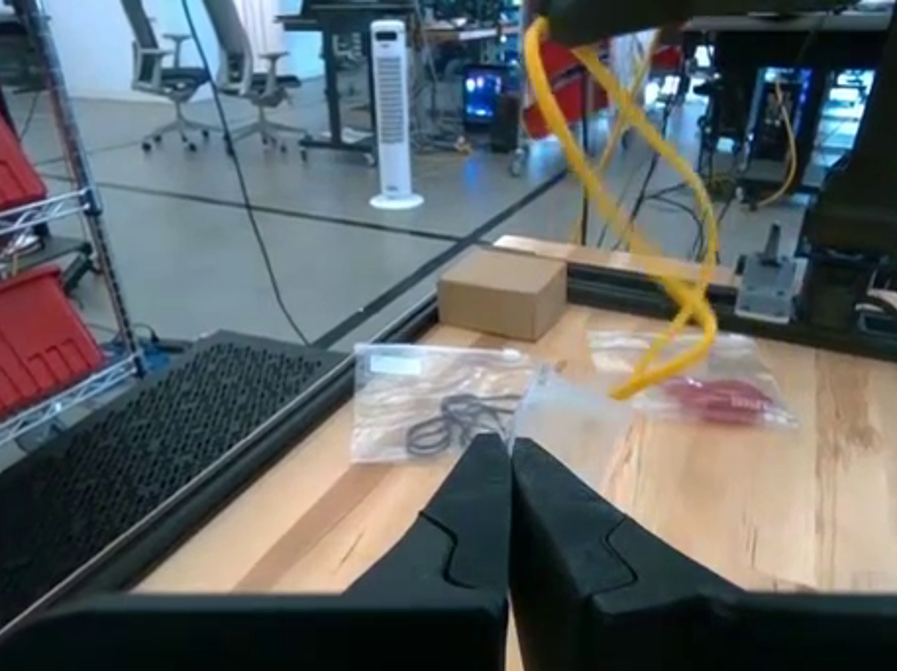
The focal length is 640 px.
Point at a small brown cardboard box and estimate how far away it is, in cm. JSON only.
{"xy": [505, 287], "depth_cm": 63.1}
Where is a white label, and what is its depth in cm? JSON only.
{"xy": [383, 363], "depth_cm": 56.6}
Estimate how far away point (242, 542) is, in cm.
40.7
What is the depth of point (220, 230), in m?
3.43
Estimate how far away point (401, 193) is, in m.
3.72
